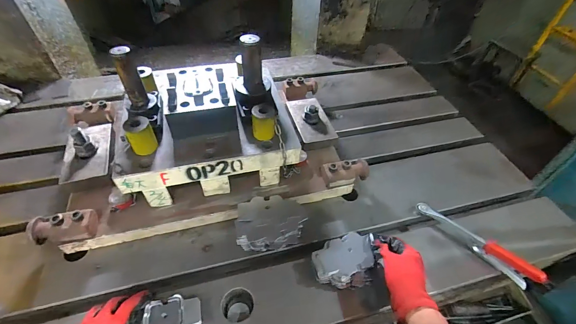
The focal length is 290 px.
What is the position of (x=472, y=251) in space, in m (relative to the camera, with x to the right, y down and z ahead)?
(0.353, 0.172, 0.553)

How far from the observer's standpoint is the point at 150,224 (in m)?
0.535

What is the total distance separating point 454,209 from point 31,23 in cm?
127.8

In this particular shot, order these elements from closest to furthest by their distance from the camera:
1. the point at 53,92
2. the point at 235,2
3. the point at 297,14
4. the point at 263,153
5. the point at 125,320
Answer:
1. the point at 125,320
2. the point at 263,153
3. the point at 53,92
4. the point at 297,14
5. the point at 235,2

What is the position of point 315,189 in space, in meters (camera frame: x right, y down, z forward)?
(0.058, 0.057, 0.599)

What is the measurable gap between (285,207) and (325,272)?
0.133 metres

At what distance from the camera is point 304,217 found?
52.9cm

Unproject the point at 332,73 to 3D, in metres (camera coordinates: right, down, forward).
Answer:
(0.158, -0.318, 1.031)

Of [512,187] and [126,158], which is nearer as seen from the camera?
[126,158]

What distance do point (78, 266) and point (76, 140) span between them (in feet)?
0.789

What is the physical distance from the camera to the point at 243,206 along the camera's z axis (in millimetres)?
539

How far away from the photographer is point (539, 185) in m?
1.956

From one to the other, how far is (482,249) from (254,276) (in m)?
0.433

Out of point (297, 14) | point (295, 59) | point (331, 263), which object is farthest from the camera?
point (297, 14)

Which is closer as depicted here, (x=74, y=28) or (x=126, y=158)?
(x=126, y=158)

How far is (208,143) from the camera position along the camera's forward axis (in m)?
0.533

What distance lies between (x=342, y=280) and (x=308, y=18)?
1.059 meters

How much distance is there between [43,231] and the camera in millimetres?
484

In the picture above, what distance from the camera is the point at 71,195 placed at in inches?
22.42

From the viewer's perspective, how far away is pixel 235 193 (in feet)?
1.929

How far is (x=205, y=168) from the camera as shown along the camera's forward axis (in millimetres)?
512

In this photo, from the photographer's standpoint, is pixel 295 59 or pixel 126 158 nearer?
pixel 126 158

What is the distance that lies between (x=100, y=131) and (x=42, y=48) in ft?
1.597
